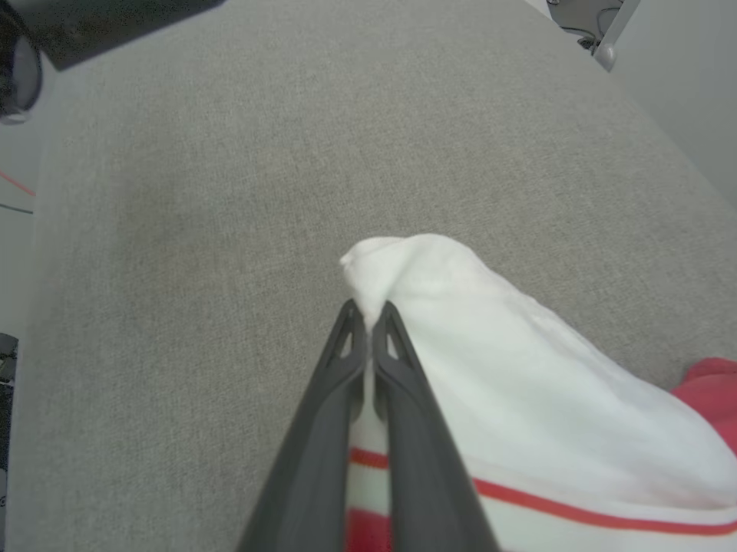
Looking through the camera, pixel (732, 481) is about 146 millimetres away.
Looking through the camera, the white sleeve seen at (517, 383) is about 146 millimetres away.
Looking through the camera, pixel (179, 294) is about 198 millimetres away.
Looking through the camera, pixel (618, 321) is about 199 millimetres away.
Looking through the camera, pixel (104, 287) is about 199 millimetres away.
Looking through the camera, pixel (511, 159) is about 251 millimetres away.
